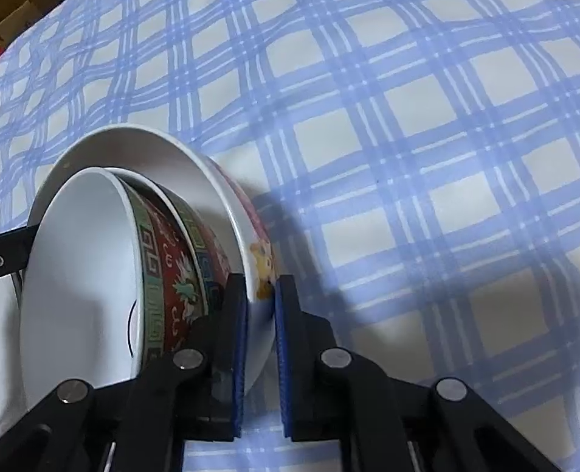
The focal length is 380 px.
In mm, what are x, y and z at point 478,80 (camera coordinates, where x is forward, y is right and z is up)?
(163, 98, 76)

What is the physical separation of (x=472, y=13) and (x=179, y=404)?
23.2cm

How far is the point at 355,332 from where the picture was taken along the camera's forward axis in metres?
0.149

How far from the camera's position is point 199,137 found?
19.8 centimetres

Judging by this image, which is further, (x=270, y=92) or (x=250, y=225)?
(x=270, y=92)

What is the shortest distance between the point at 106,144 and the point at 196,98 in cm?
8.5

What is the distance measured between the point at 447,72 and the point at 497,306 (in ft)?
0.383

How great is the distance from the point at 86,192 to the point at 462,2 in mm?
229

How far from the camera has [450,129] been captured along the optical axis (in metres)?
0.162

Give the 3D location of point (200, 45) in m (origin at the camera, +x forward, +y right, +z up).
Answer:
(0.227, -0.060, 0.129)

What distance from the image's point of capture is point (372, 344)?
14.5 cm

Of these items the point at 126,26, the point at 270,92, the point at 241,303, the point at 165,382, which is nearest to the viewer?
the point at 165,382

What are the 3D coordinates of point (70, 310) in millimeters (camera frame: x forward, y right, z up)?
(156, -104, -39)

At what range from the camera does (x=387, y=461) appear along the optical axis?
0.054 m

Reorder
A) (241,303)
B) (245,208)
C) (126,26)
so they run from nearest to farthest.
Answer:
1. (241,303)
2. (245,208)
3. (126,26)

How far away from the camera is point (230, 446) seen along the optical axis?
15.4cm

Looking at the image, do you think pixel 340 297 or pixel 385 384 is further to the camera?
pixel 340 297

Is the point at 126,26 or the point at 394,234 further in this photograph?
the point at 126,26

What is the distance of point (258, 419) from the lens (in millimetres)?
153

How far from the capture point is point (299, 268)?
0.164 meters

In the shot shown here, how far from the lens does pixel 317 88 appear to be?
0.615 ft

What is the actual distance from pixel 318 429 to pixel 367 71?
0.172m

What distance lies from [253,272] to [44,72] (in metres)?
0.349
